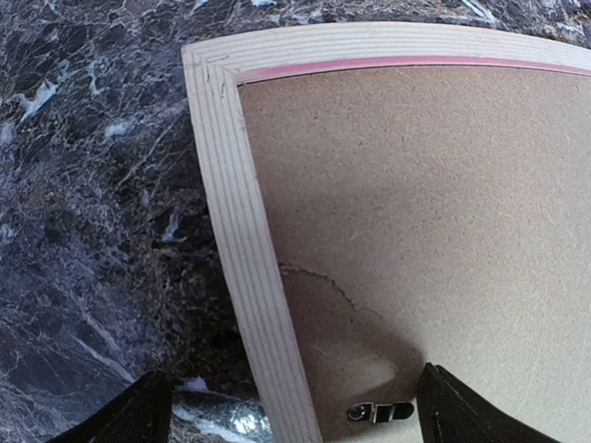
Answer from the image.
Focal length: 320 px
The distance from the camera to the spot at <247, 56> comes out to 0.097 metres.
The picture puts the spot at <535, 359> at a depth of 0.110 metres.
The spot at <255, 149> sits 0.100 metres from the camera.
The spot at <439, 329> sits 0.102 metres from the camera.
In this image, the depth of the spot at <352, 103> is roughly 0.104 metres.
